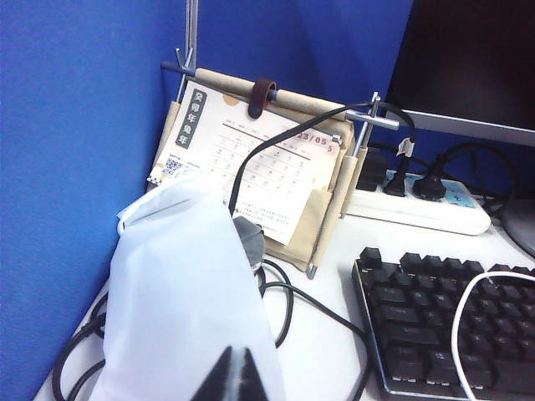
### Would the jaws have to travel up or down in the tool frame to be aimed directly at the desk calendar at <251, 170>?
Move down.

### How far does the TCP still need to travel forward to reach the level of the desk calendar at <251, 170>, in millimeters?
I'd say 268 millimeters.

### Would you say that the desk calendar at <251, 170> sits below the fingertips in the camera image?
No.

